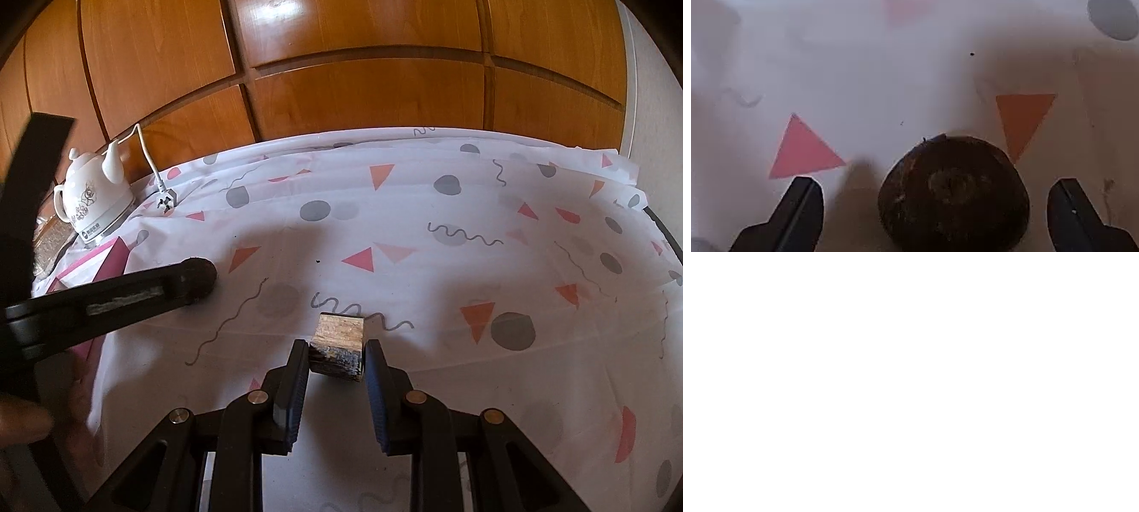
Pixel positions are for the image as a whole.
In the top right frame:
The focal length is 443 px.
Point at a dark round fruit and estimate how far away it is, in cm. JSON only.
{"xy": [953, 221], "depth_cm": 11.9}
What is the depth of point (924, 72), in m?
0.18
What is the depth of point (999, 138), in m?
0.16
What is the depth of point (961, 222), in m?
0.12
